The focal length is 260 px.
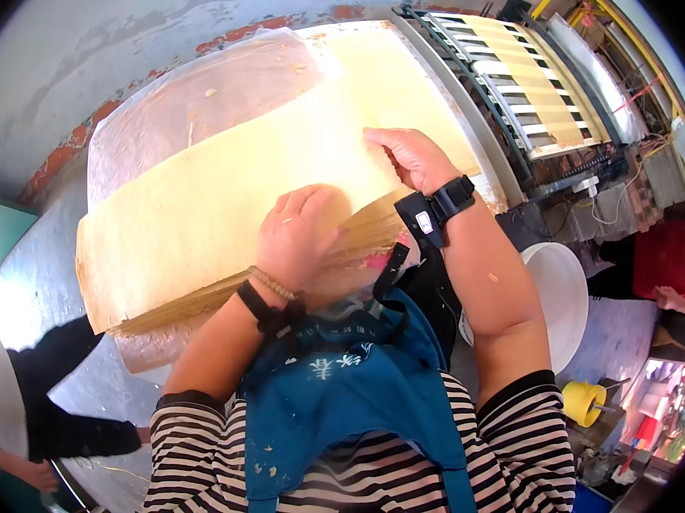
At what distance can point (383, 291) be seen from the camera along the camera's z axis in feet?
1.745

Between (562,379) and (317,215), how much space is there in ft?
5.438

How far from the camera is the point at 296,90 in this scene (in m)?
0.536

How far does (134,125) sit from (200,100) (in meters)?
0.227

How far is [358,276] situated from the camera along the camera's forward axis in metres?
0.499

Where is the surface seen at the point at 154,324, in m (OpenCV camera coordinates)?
(-0.396, 0.144, 0.439)

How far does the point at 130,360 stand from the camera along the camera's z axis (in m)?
0.448

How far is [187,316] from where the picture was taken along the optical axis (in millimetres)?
462

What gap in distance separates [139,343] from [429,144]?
2.295 ft

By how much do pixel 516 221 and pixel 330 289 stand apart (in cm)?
108.3

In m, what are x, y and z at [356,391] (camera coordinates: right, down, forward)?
(0.015, 0.129, 0.229)

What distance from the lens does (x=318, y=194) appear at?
0.350 m

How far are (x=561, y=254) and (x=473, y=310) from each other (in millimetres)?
698

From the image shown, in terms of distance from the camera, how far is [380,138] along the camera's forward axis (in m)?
0.334

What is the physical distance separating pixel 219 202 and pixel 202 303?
196 mm

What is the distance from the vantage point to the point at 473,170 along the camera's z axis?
2.288ft

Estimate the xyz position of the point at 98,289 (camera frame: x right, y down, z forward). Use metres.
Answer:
(-0.506, 0.068, 0.366)

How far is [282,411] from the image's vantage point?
229mm
